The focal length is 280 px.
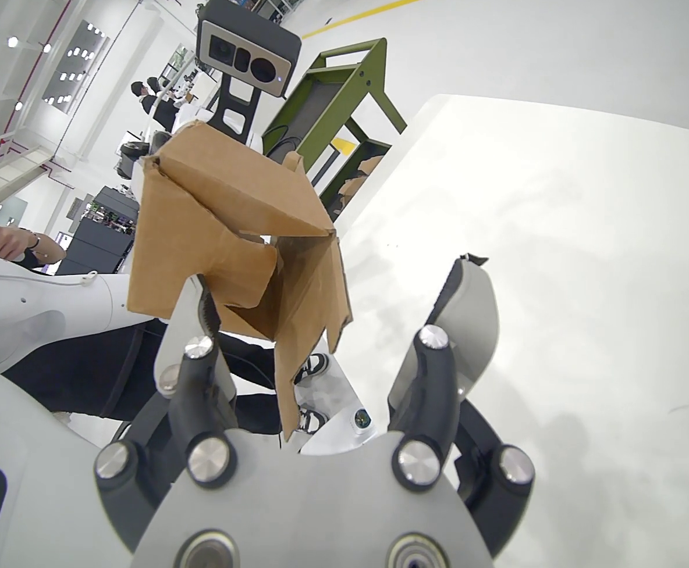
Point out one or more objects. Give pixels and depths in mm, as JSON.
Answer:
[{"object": "rack", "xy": [357, 90], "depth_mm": 616}]

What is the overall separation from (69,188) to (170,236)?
21.477 ft

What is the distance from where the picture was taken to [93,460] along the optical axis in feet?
0.740

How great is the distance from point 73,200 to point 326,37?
16.276ft

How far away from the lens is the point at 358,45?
64.9 centimetres

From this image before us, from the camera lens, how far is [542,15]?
52.72 inches

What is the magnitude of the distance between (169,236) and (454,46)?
2357 millimetres

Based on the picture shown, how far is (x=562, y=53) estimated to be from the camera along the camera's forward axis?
47.22 inches

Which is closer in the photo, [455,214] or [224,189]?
[224,189]

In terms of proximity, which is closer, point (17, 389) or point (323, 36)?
point (17, 389)

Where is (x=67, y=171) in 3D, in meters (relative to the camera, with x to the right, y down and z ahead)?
(-4.975, -2.007, 4.301)

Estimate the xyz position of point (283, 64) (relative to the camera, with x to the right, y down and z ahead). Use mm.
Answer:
(-47, -163, 192)

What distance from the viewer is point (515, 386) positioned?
373mm

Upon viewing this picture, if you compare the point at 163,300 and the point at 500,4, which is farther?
the point at 500,4

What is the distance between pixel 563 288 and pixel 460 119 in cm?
41.1

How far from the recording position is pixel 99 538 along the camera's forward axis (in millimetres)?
193

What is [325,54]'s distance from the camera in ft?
2.634

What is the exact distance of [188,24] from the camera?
14.465ft
